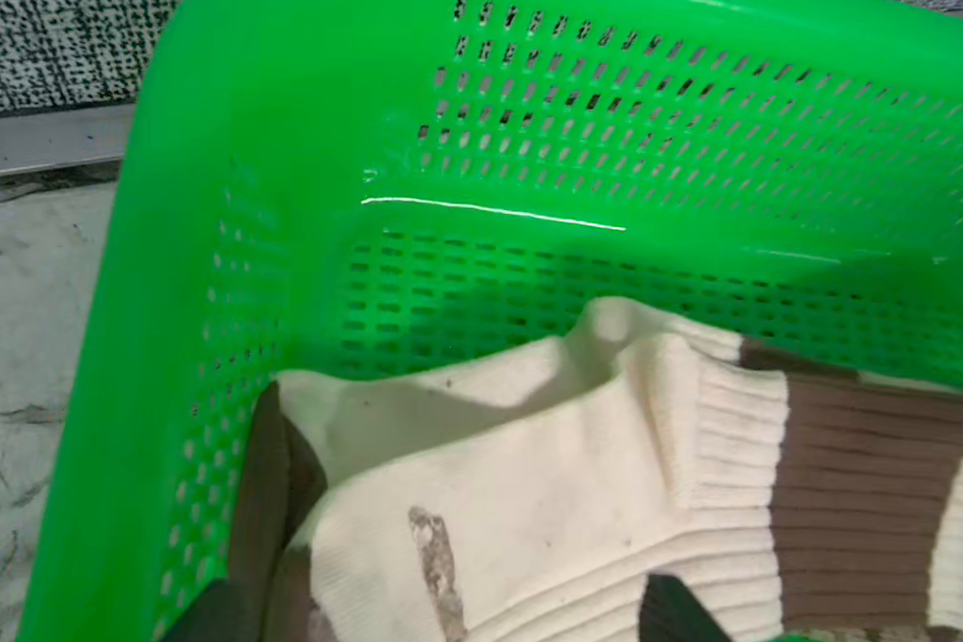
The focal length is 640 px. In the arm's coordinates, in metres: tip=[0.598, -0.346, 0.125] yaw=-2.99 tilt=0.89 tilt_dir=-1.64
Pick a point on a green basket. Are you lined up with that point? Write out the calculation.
Green basket: pixel (289, 57)
Where the gripper would land if lowered straight down: (371, 580)
Error right in the image: about -0.028 m
Error up in the image: about 0.107 m
Image right, in the arm's axes = (cos(yaw), sin(yaw)) = (cos(-2.99), sin(-2.99)) = (-0.989, -0.151)
Image up, in the arm's axes = (-sin(yaw), cos(yaw)) = (0.151, -0.989)
Move = error right * image right + error up * image up = -0.028 * (-0.989, -0.151) + 0.107 * (0.151, -0.989) = (0.044, -0.102) m
Goal = tip + move = (0.598, -0.346) + (0.044, -0.102) = (0.642, -0.448) m
Distance to move = sqrt(0.044^2 + (-0.102)^2) = 0.111 m
Lined up (within 0.02 m)? 0.111 >= 0.02, so no
